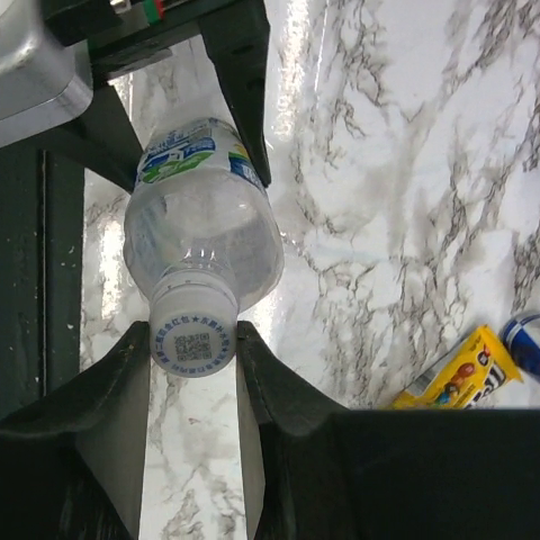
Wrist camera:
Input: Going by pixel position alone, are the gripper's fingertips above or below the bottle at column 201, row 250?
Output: Below.
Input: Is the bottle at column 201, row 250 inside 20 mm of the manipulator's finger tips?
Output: No.
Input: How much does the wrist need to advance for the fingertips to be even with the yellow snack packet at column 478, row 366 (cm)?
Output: 9 cm.
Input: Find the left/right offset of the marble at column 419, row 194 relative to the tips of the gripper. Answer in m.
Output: Right 0.17 m.
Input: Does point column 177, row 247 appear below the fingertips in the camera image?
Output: No.
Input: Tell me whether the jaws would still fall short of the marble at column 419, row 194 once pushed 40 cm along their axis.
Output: No.
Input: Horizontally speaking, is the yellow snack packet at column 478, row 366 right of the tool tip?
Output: Yes.
